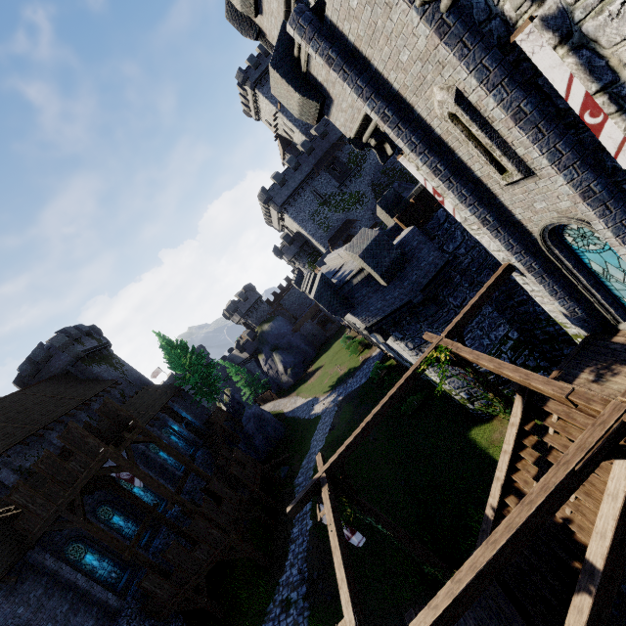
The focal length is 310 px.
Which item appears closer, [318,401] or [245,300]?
[318,401]

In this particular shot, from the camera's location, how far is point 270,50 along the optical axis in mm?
15766

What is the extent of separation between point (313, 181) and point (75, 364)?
38.7 m

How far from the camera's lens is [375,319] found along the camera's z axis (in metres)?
15.2

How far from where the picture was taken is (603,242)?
7.30 metres

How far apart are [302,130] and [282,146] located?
713cm

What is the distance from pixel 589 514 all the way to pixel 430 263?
30.6ft

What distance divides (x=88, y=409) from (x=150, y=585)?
20.3 meters

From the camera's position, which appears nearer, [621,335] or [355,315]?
[621,335]

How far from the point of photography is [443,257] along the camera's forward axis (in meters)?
13.5

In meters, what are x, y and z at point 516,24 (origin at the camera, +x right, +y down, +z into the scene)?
(3.20, -4.52, 4.91)

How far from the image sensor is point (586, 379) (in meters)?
8.63

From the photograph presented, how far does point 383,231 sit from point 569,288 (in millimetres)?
10037

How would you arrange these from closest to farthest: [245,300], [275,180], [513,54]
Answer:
[513,54] < [275,180] < [245,300]

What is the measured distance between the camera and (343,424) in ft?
90.7

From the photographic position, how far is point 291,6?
41.4 feet

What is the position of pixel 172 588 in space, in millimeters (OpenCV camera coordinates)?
(-7616, 14941, 16984)

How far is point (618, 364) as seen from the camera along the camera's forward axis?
823cm

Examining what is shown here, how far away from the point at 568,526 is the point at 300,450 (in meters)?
26.4

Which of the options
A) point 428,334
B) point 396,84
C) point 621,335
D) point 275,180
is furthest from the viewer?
point 275,180

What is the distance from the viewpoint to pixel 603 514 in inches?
268

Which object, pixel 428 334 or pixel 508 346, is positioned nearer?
pixel 428 334

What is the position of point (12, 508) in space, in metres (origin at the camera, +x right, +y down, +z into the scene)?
(-16.56, 10.74, 17.23)
